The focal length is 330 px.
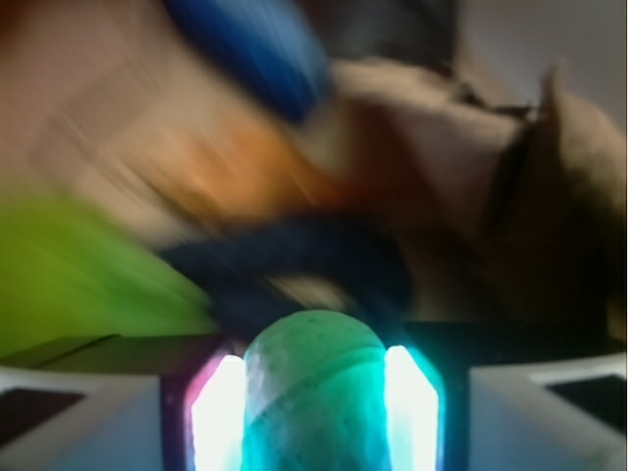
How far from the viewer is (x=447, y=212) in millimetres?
122

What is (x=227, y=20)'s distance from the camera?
10.9 cm

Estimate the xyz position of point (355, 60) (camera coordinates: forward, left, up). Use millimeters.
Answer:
(124, -23, 71)

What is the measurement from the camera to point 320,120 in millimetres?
123

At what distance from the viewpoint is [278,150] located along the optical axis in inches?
4.23

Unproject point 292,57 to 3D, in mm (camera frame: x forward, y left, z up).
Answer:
(109, 2, 63)

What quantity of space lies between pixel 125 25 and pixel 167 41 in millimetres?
19

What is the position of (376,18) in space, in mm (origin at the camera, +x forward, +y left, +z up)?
(124, -31, 89)

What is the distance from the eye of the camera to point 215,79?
12.2 cm

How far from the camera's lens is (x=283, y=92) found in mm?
116

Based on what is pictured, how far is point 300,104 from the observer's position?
118 mm

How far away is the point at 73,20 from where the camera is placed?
0.384 feet

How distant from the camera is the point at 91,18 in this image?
11.8cm

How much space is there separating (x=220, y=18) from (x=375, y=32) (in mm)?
60
